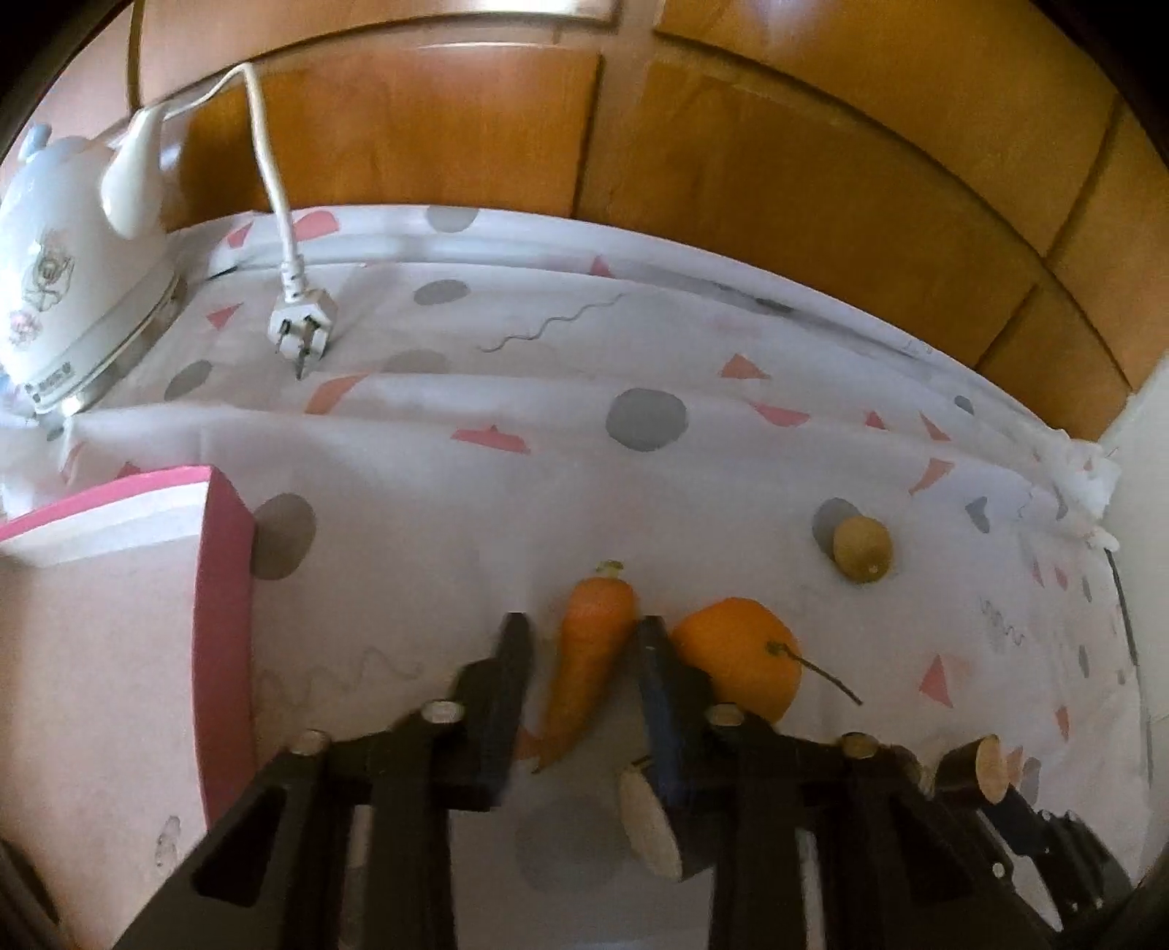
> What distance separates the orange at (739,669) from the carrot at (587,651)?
0.039 m
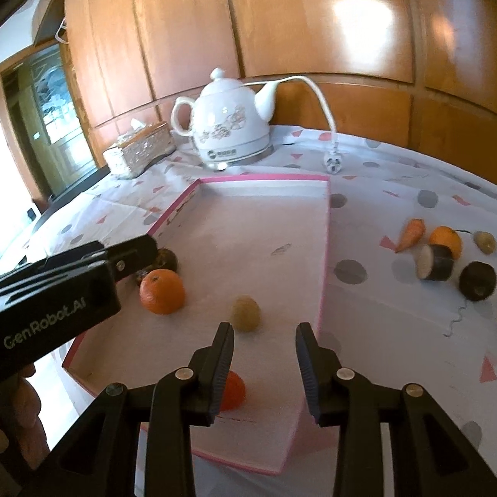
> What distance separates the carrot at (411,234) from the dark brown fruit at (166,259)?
0.258 m
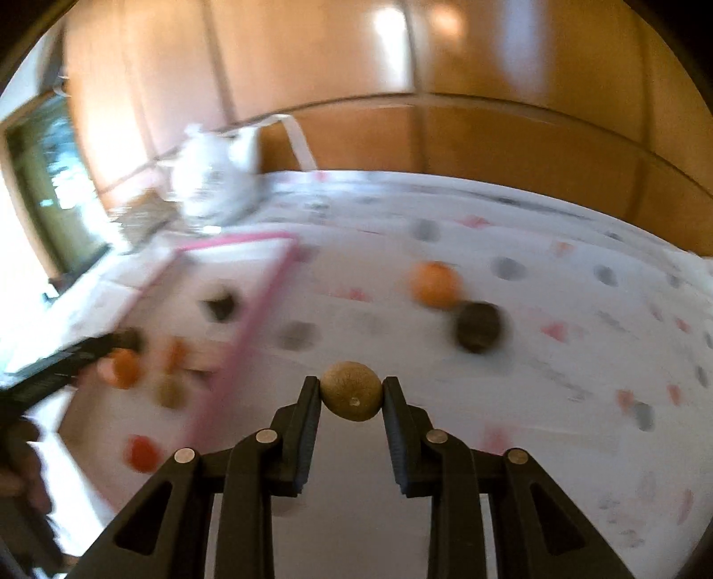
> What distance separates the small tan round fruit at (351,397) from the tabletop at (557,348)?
0.185 m
